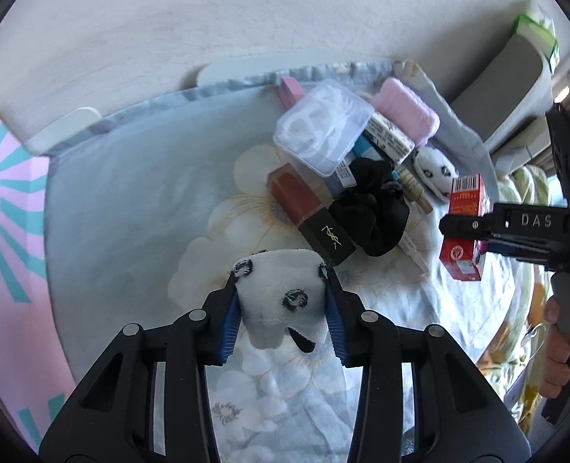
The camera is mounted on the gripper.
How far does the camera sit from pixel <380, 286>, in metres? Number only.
0.198
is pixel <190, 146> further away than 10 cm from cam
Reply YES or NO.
YES
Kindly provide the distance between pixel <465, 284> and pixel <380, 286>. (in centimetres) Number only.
13.9
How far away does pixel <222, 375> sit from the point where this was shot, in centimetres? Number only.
14.6
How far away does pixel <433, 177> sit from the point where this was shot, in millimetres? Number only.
231
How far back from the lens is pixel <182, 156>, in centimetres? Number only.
19.5
